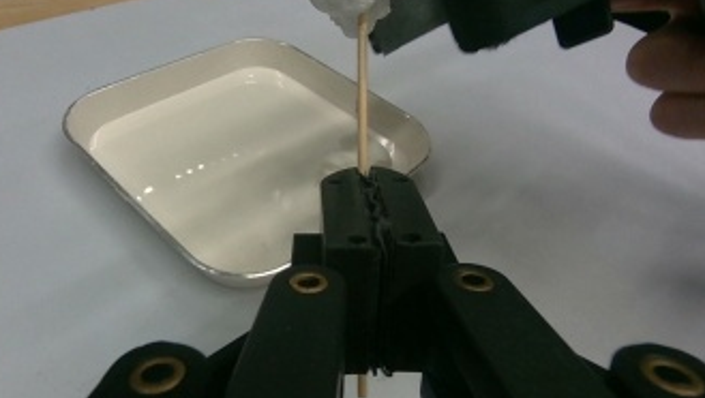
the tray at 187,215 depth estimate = 213 mm.
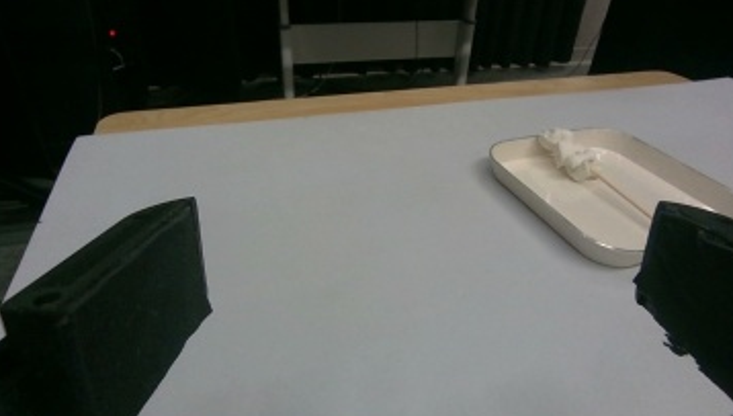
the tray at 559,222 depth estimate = 290 mm.
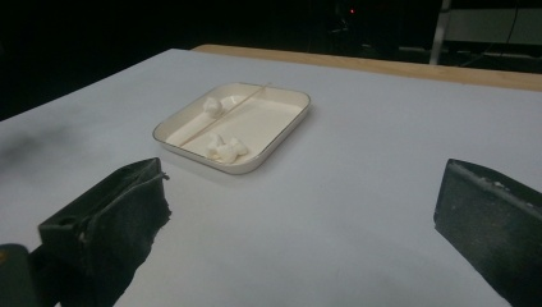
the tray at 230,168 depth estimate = 257 mm.
